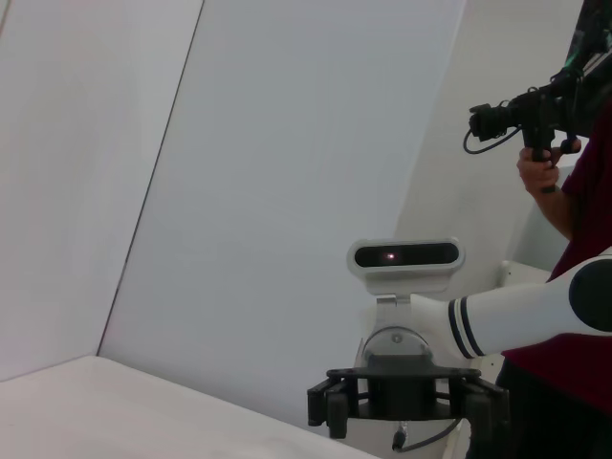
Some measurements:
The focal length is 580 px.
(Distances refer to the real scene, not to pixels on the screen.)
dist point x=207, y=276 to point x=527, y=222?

The 3D distance between point x=207, y=276 and point x=527, y=222 comes to 152.5 centimetres.

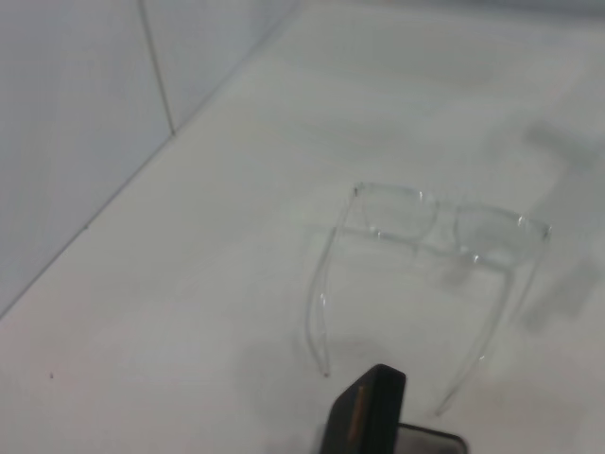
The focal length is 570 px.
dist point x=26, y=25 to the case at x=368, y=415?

The 3D distance between point x=26, y=25 and the case at x=368, y=415 comes to 33.5 centimetres.

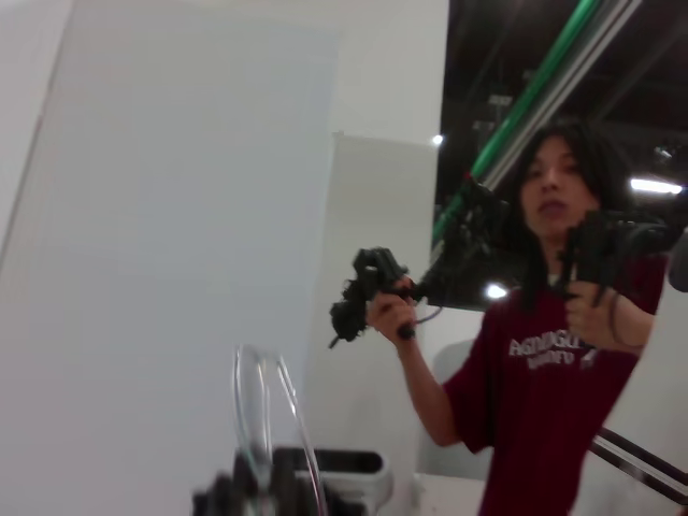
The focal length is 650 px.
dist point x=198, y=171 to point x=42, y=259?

The 3D distance between point x=198, y=171 and point x=42, y=259 comes to 22.2 centimetres.

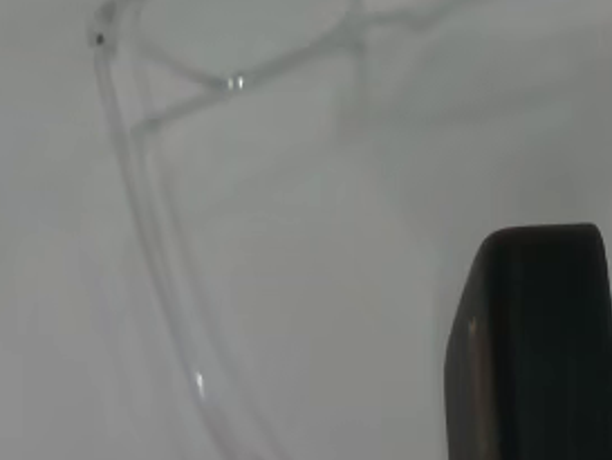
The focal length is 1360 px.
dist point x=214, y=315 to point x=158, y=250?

The 3D distance between point x=214, y=315 and point x=158, y=250 comes to 2.7 centimetres.

